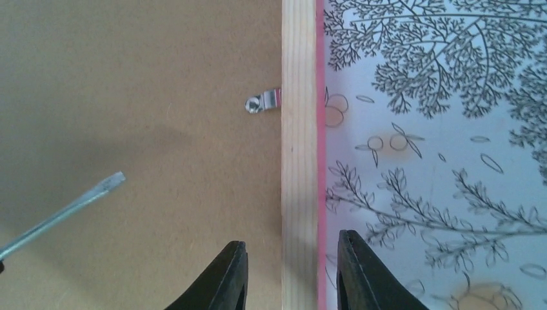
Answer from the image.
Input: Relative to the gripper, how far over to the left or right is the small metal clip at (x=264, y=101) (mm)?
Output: left by 8 mm
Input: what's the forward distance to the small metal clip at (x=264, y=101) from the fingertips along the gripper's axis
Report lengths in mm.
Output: approximately 50 mm
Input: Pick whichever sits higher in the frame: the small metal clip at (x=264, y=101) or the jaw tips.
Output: the small metal clip at (x=264, y=101)
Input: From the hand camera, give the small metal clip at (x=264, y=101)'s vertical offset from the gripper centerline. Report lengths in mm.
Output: up by 41 mm
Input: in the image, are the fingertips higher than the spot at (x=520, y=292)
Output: yes
